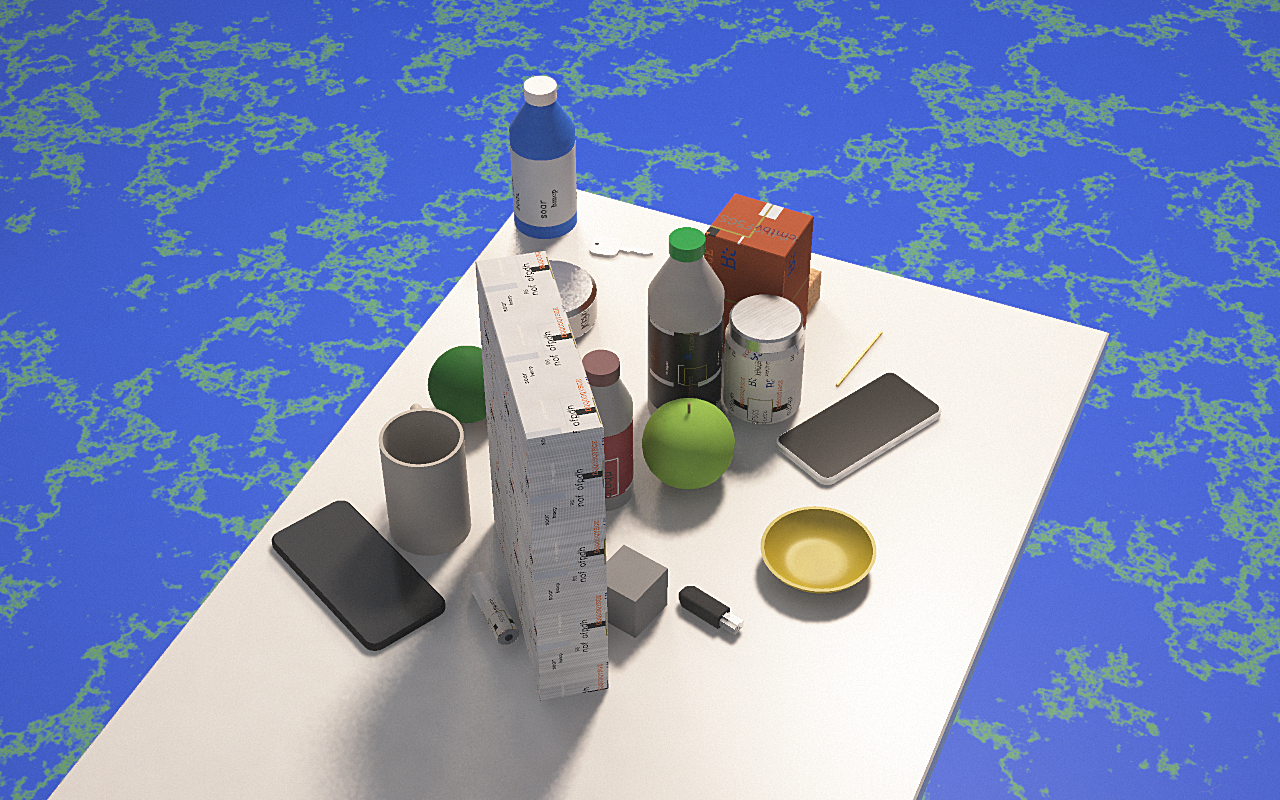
how far apart pixel (849, 436) and the jar at (763, 359)
Report lengths in m. Roughly is fine. Use a full sentence.
Answer: The actual distance between pixel (849, 436) and the jar at (763, 359) is close to 0.1 m.
how far apart the ball at (459, 384) and the plug at (709, 609)
Report lengths in m. Roughly is fine. Use a full sentence.
Answer: The actual distance between the ball at (459, 384) and the plug at (709, 609) is close to 0.3 m.
how far apart the bottle at (543, 163) and pixel (561, 42)
Report lengths in m. Roughly is fine. Use a full sentence.
Answer: The actual distance between the bottle at (543, 163) and pixel (561, 42) is close to 1.6 m.
how far apart pixel (223, 429) and pixel (422, 445)
Report lengths in m. Roughly is fine. Use a full sentence.
Answer: The actual distance between pixel (223, 429) and pixel (422, 445) is close to 1.2 m.
how far apart pixel (389, 681) and pixel (920, 276)
Report lengths in m. Roughly is fine. Use a full sentence.
Answer: The actual distance between pixel (389, 681) and pixel (920, 276) is close to 1.6 m.
Tell me the distance from the viewpoint to the bottle at (543, 163). Report lengths in m. Roughly is fine. Use a full sentence.
Answer: Measured from the camera, the bottle at (543, 163) is 1.9 m away.
Estimate depth: the ball at (459, 384). Report lengths in m. Roughly is fine. Use a full sentence.
Answer: The range from the camera to the ball at (459, 384) is 1.7 m.
